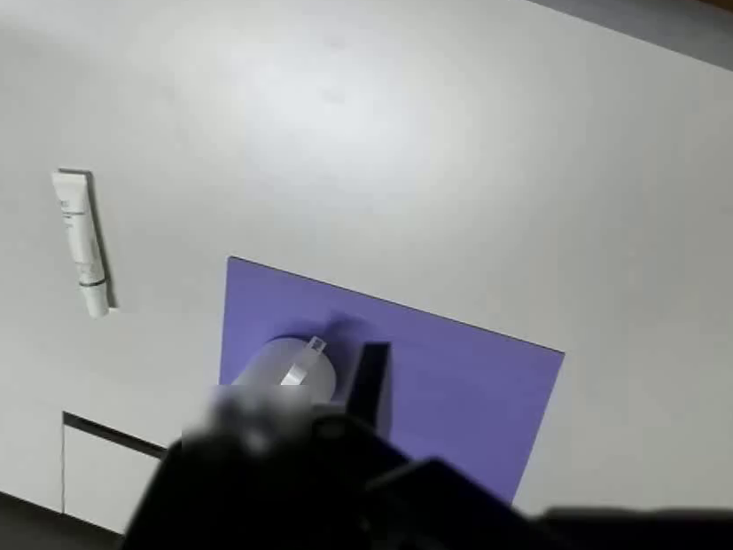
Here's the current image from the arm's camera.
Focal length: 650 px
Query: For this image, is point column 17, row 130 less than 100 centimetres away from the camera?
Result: yes
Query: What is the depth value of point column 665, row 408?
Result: 56.5 centimetres
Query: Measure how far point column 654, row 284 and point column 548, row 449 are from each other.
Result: 20.4 centimetres
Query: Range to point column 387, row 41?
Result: 50.0 centimetres
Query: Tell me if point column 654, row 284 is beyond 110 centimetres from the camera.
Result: no
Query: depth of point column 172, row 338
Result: 69.2 centimetres
